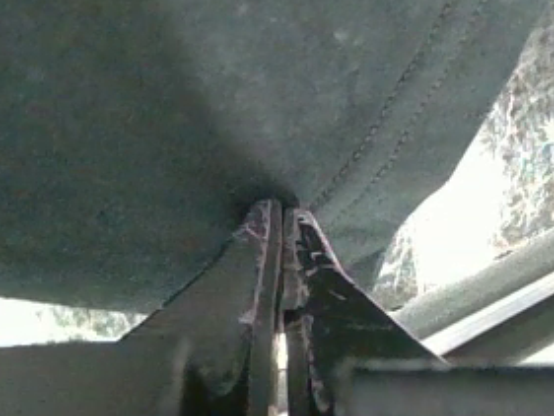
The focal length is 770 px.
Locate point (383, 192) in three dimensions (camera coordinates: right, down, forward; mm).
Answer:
(22, -4, 161)

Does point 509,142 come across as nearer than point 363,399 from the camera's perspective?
No

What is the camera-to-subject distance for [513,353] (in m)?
0.217

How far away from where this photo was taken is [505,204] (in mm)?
181

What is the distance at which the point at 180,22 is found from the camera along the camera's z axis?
123 mm

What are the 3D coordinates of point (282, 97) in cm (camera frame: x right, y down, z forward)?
(0.1, -2.0, 13.8)

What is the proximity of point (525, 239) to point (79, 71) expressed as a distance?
0.397ft

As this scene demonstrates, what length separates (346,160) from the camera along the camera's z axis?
0.497ft

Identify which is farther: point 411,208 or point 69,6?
point 411,208

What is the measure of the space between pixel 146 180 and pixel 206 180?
0.011 metres

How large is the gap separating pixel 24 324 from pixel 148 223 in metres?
0.030

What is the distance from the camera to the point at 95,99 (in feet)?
0.412

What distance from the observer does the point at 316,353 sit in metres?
0.082

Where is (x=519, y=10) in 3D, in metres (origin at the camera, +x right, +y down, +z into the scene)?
(0.048, -0.039, 0.149)

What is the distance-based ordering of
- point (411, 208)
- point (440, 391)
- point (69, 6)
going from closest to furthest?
point (440, 391) < point (69, 6) < point (411, 208)

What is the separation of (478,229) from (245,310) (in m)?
0.101

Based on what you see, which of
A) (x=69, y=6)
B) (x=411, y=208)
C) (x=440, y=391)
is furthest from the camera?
(x=411, y=208)

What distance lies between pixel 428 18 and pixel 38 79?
0.071 meters

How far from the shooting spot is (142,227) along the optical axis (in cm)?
14.2

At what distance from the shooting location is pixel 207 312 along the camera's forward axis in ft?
0.314

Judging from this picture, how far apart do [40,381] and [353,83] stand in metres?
0.115

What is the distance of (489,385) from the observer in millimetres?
34
